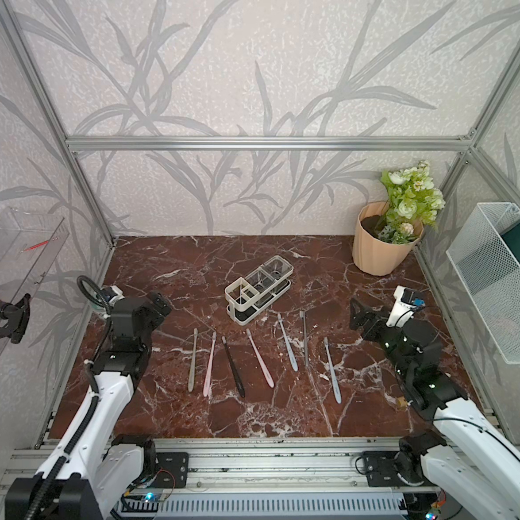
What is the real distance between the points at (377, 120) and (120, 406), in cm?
96.2
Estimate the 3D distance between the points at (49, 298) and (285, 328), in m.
0.684
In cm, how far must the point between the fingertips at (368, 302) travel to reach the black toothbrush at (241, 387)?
39.9
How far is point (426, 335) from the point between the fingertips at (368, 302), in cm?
21.6
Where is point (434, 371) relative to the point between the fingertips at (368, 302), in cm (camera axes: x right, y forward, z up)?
5.9, -18.4, -10.9
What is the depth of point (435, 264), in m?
1.191
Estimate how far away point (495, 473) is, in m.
0.473
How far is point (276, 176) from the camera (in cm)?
108.1
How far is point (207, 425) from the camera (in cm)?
81.6
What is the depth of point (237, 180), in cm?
108.3
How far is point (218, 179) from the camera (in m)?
1.084
